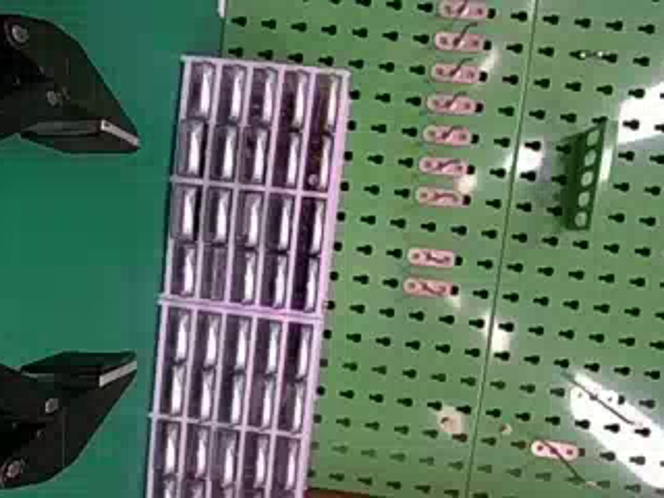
- Measure how far the surface at x=411, y=397 and the surface at x=449, y=125 are from each other. Tell me briefly.
- It comes to 44.1 cm.
- What is the distance between the small green rack @ x=586, y=177 and the surface at x=405, y=399, measured point to point? Tell me briefly. Don't guess: give absent if it isn't shown.
- Roughly 45.8 cm.
- The surface at x=370, y=63 is how far from the camera? Tell me briefly.
- 71.4 cm.
